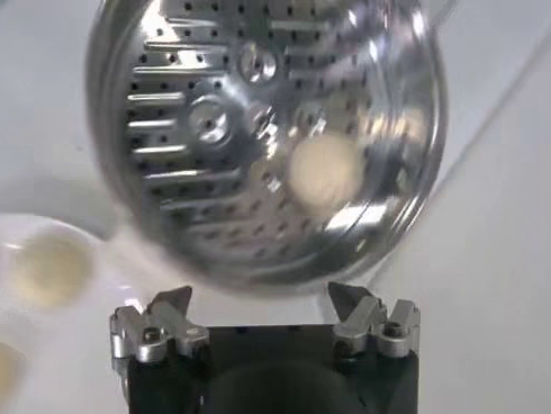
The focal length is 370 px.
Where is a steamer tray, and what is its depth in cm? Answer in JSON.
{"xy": [261, 135], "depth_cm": 35.0}
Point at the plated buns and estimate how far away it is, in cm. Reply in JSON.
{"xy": [51, 271], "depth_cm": 43.6}
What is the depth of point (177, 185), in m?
0.333
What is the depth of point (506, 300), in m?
0.614
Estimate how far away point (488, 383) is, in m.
0.608
